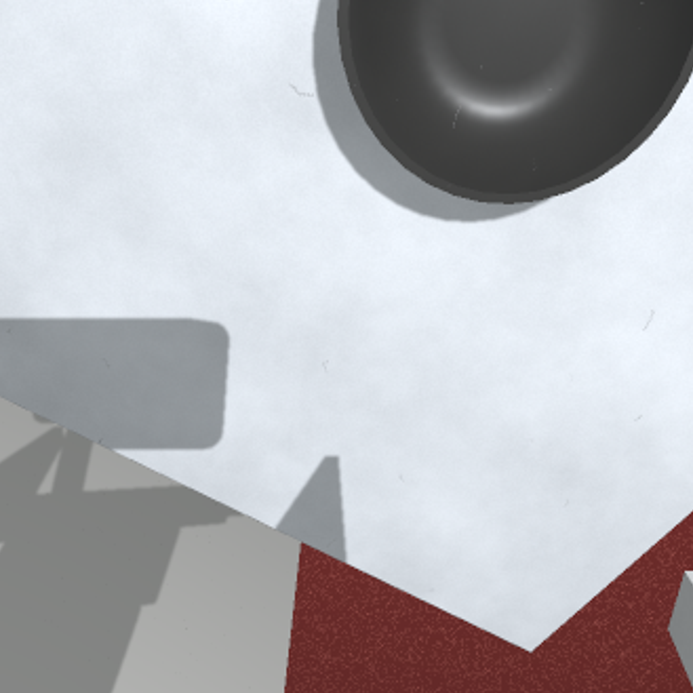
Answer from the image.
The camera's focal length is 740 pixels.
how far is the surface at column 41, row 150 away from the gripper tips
~206 millimeters
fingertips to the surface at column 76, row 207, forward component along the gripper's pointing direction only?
~183 millimeters
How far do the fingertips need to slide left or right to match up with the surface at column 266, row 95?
Left 19 millimeters
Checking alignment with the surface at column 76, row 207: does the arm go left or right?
Left
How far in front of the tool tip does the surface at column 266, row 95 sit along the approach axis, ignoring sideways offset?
~181 millimeters
